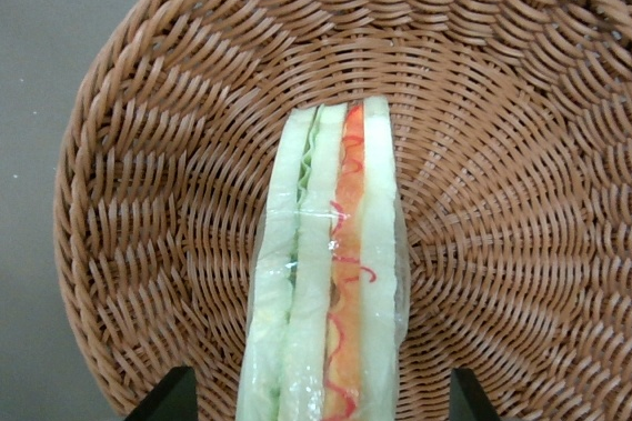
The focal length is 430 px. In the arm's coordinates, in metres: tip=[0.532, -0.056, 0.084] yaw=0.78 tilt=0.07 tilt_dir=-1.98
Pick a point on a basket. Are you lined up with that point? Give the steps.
Basket: pixel (547, 87)
Going straight down, the gripper lands at: (326, 374)
Gap right in the picture ≈ 0.098 m
Gap up in the picture ≈ 0.112 m
Picture right, in the arm's axes = (cos(yaw), sin(yaw)) = (cos(0.78), sin(0.78)) = (0.711, 0.703)
Picture up, in the arm's axes = (-sin(yaw), cos(yaw)) = (-0.703, 0.711)
Move = gap right × picture right + gap up × picture up = 0.098 × (0.711, 0.703) + 0.112 × (-0.703, 0.711) = (-0.009, 0.149) m
Target = tip + move = (0.532, -0.056) + (-0.009, 0.149) = (0.523, 0.093) m
Length of the move = √((-0.009)² + 0.149²) = 0.149 m
Lined up (within 0.02 m)? 0.149 ≥ 0.02, so no
